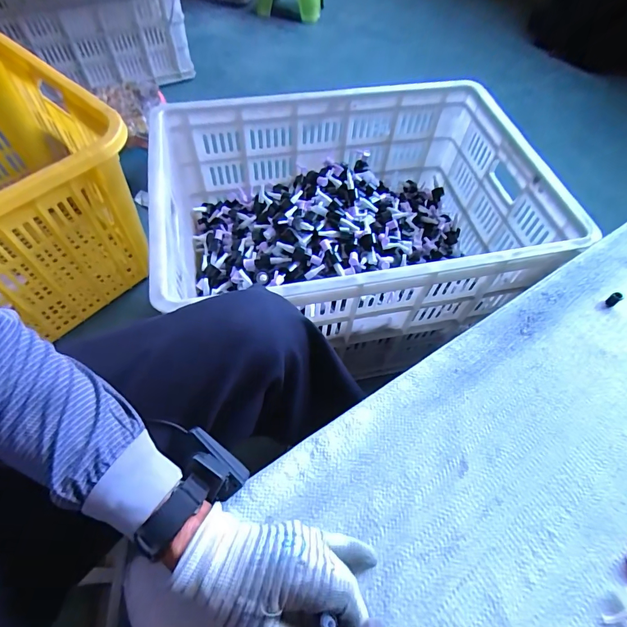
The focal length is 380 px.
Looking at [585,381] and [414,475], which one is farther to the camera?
[585,381]

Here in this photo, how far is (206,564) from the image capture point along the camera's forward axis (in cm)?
28.0

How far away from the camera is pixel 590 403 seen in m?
0.43

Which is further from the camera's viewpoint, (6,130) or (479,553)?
(6,130)

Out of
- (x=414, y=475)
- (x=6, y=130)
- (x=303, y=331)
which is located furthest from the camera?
(x=6, y=130)

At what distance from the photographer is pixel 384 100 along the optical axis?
77.5 centimetres

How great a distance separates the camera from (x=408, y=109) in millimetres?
809

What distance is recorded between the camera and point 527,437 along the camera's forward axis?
0.41 meters

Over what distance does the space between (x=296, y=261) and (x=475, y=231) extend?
18.56 inches

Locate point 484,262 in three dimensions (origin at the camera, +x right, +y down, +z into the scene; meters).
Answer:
(0.249, -0.075, 0.558)

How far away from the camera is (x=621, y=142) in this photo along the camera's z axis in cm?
140.1

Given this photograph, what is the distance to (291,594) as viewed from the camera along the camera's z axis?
0.27m

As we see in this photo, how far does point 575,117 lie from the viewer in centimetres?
140.6

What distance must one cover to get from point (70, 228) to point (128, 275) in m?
0.25

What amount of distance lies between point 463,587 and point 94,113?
0.92 meters

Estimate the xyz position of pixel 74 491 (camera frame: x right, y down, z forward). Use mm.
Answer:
(-179, 133, 286)

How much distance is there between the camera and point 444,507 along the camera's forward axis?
0.36m

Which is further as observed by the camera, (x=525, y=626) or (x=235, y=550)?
(x=525, y=626)

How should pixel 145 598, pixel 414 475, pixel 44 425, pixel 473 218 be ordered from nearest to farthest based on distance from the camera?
pixel 44 425 < pixel 145 598 < pixel 414 475 < pixel 473 218

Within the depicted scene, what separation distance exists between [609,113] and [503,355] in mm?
1483

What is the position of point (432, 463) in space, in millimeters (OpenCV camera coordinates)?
(120, 152, 387)

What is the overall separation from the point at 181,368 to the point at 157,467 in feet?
0.33

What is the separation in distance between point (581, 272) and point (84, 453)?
24.30 inches
